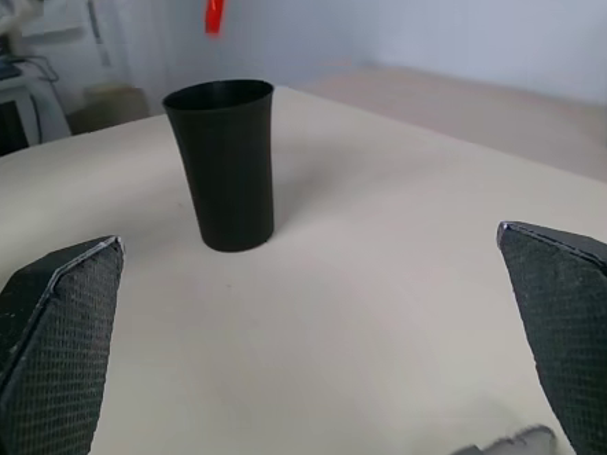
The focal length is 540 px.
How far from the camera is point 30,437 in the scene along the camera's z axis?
0.06 m

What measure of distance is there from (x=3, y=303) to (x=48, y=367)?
0.035ft

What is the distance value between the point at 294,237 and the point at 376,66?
56.6 cm

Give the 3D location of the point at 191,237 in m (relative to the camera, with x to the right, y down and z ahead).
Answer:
(-0.091, 0.008, 0.438)

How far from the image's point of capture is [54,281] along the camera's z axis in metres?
0.07

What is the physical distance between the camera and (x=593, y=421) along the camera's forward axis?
0.254ft

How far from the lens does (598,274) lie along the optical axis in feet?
0.25

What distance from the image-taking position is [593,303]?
0.253 ft

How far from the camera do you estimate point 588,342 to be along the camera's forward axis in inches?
3.08

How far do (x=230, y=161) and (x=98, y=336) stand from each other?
29.5 cm

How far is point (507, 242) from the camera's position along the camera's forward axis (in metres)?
0.10

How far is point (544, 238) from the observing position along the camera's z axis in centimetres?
9.1

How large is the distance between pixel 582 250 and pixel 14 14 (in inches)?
12.80

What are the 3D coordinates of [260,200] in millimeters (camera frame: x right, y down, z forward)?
(-32, -21, 404)

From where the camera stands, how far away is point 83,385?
0.08 meters

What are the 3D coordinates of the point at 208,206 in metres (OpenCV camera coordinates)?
(-0.069, -0.015, 0.391)
